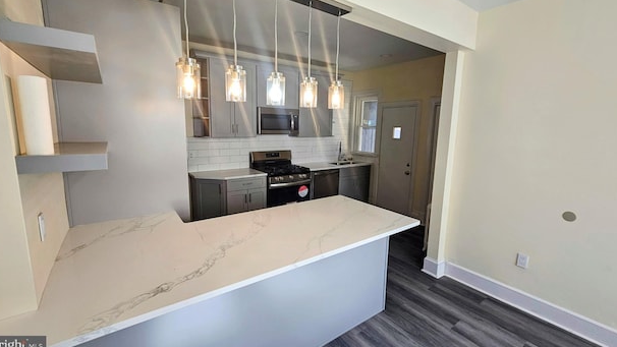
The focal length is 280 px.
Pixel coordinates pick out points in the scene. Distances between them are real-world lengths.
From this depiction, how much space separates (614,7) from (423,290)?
8.56 ft

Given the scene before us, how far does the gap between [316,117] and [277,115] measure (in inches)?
31.1

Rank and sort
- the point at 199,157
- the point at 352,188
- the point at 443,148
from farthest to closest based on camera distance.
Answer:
1. the point at 352,188
2. the point at 199,157
3. the point at 443,148

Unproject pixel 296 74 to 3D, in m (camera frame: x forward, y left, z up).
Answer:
(4.33, 0.18, 1.52)

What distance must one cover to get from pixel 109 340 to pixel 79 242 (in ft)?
2.20

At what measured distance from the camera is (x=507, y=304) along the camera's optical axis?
99.2 inches

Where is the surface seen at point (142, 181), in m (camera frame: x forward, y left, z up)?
(2.35, 1.37, -0.07)

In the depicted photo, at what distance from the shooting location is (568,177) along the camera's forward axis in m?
2.13

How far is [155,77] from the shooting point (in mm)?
2307

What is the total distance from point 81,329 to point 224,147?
3.36 meters

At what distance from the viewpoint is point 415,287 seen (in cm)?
281

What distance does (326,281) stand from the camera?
194cm

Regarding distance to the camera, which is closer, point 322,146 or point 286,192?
point 286,192

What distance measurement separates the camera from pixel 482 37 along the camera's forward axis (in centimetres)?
253

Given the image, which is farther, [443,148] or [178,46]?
[443,148]

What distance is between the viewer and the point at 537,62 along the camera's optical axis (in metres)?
2.22

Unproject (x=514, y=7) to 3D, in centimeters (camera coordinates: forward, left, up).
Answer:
(230, -170, 137)

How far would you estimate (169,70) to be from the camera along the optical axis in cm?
235

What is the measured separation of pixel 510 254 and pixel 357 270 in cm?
149

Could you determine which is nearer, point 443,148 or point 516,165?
point 516,165

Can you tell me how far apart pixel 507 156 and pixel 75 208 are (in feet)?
11.5

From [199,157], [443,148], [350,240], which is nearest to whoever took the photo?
[350,240]

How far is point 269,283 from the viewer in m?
1.65
